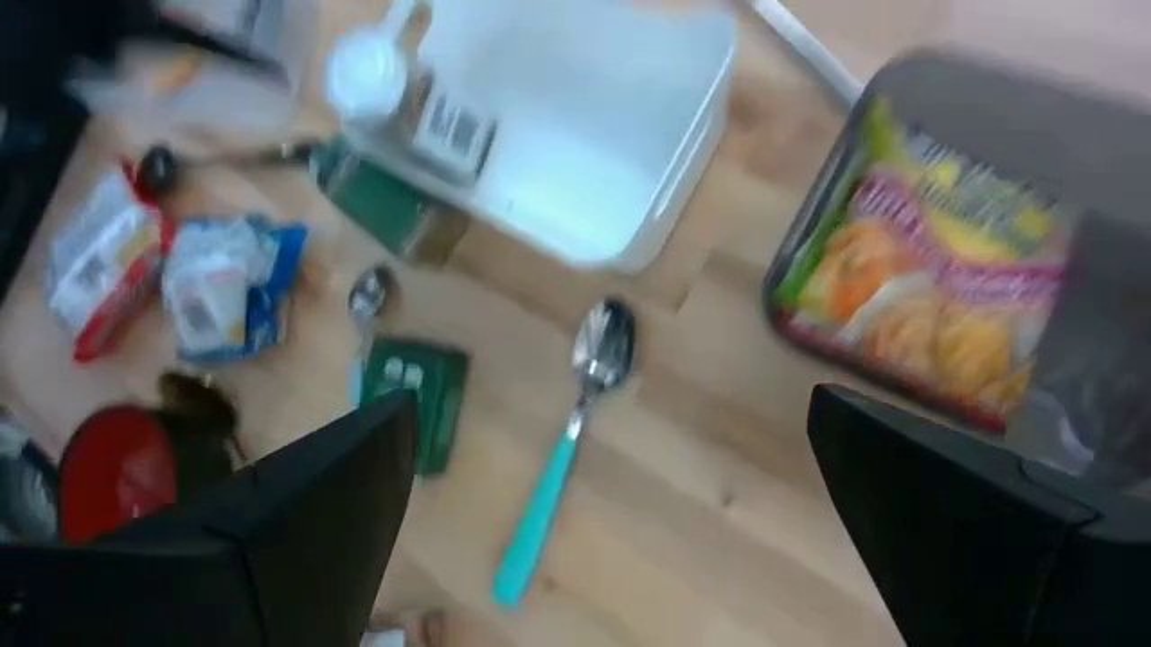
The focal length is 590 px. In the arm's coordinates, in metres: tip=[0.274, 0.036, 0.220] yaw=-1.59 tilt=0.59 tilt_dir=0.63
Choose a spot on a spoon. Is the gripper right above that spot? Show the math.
Spoon: pixel (605, 340)
Spot straight below the gripper: (750, 391)
Error right in the image: about -0.078 m
Error up in the image: about 0.029 m
Image right, in the arm's axes = (cos(yaw), sin(yaw)) = (cos(-1.59), sin(-1.59)) = (-0.019, -1.000)
Image up, in the arm's axes = (-sin(yaw), cos(yaw)) = (1.000, -0.019)
Move = error right * image right + error up * image up = -0.078 * (-0.019, -1.000) + 0.029 * (1.000, -0.019) = (0.030, 0.077) m
New position = tip + move = (0.274, 0.036) + (0.030, 0.077) = (0.304, 0.113) m
Distance to move = sqrt(0.030^2 + 0.077^2) = 0.083 m
Lined up (within 0.02 m)? 0.083 >= 0.02, so no
